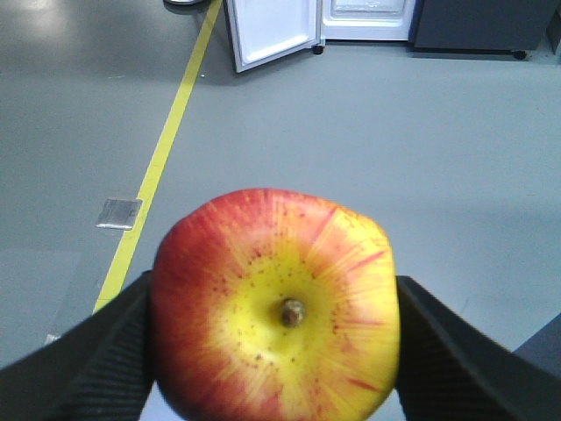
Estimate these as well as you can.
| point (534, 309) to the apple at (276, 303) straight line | 1.24 m. |
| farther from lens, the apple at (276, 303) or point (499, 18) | Point (499, 18). |
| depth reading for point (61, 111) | 1.70 m. |
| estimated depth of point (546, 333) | 0.74 m. |
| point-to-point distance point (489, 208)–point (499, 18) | 0.79 m. |
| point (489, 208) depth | 1.33 m. |
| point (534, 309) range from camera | 1.13 m. |
